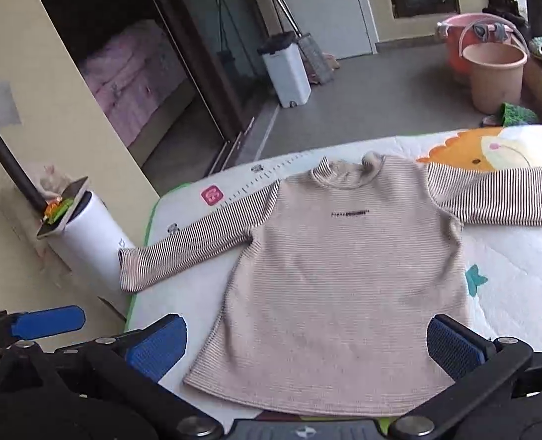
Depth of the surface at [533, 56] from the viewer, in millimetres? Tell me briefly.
The z-distance from the camera to the surface at [533, 56] is 1205 millimetres.
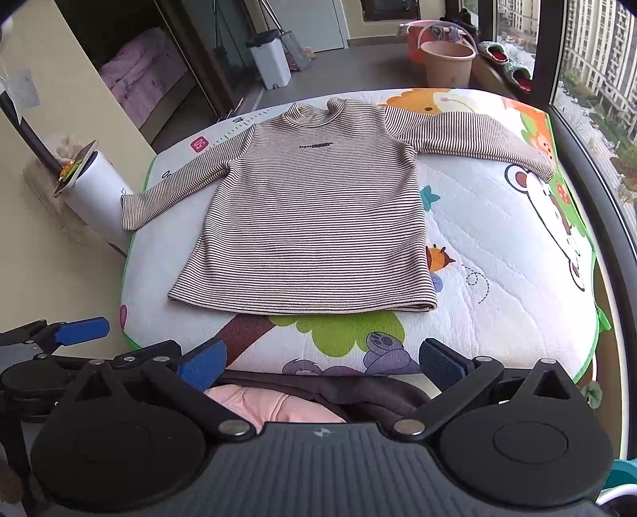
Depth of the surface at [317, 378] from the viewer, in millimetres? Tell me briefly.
The z-distance from the camera to the surface at [317, 378] is 309 millimetres.
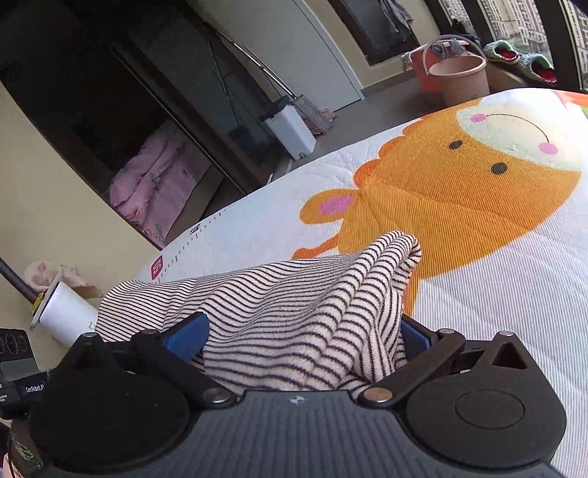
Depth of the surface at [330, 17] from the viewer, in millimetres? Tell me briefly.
The z-distance from the camera to the surface at [330, 17] is 1423 millimetres.
